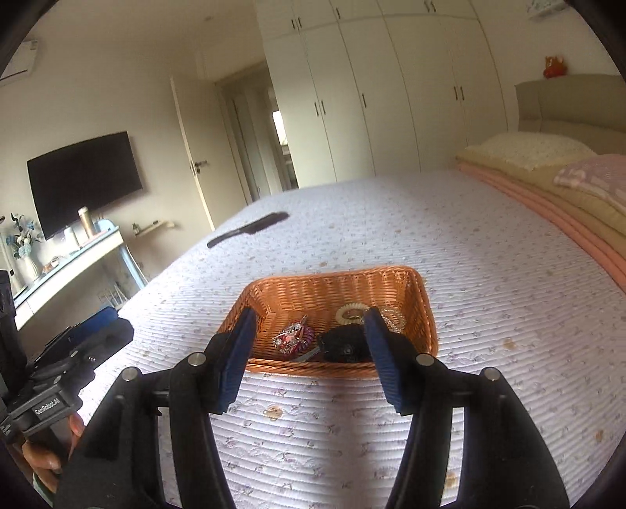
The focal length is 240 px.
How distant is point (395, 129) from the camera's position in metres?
1.741

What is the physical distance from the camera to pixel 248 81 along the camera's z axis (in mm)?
2845

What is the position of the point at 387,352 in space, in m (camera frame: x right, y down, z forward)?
(0.032, 0.041, 0.092)

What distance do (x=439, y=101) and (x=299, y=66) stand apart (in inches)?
48.57

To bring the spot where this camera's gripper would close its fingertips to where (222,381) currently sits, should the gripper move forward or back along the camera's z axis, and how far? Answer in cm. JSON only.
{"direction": "back", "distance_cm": 5.4}

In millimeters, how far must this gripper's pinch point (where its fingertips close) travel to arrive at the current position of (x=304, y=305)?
288

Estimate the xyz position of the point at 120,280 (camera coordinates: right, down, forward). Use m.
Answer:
(-1.446, 0.199, 1.390)

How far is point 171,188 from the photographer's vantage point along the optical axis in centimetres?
190.8

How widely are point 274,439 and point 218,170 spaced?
8.974 feet

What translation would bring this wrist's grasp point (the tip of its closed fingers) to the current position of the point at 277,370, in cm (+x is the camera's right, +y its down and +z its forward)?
(-3.9, 9.3, 11.7)

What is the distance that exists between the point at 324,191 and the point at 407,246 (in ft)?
2.584

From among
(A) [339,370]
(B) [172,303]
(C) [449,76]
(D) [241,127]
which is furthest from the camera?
(D) [241,127]

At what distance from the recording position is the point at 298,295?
413 mm

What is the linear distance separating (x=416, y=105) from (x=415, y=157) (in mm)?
473

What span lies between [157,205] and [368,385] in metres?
2.161

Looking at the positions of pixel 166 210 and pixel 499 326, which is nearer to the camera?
pixel 499 326

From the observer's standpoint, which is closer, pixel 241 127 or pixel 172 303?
pixel 172 303

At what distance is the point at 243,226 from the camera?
3.019ft

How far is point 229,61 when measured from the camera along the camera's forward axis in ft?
6.656

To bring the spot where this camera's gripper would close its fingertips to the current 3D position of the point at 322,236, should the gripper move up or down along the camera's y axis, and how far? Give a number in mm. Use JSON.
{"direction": "up", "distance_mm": 90}

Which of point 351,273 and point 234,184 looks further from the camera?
point 234,184

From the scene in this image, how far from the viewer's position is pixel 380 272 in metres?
0.371

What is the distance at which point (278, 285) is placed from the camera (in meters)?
0.420

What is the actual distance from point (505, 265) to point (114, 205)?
217.7 centimetres

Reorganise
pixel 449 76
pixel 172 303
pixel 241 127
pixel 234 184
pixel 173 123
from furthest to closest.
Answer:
pixel 241 127 → pixel 234 184 → pixel 173 123 → pixel 449 76 → pixel 172 303

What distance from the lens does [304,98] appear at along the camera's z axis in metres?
1.768

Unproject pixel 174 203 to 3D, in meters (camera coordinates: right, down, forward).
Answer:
(-1.271, -0.472, 1.938)
